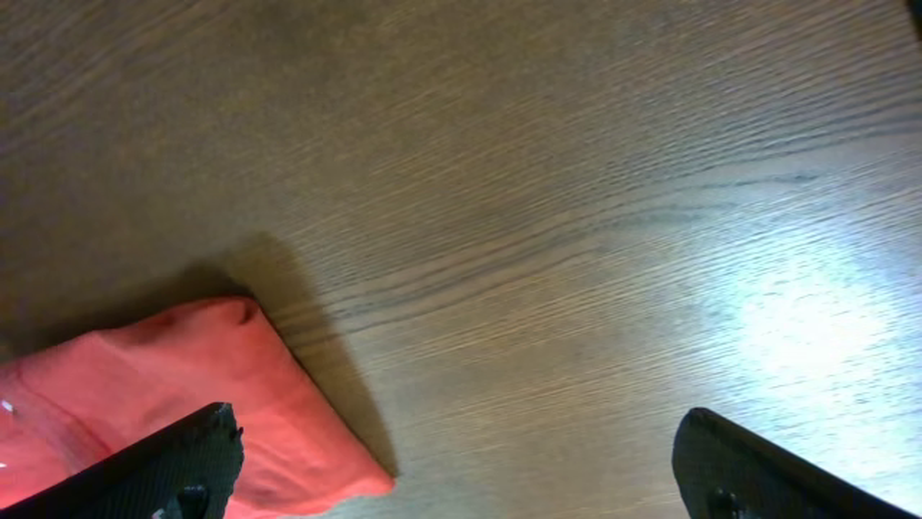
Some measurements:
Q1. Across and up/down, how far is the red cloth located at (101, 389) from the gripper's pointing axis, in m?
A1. 0.221 to the left, 0.122 down

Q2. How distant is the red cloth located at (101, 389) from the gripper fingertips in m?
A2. 0.295

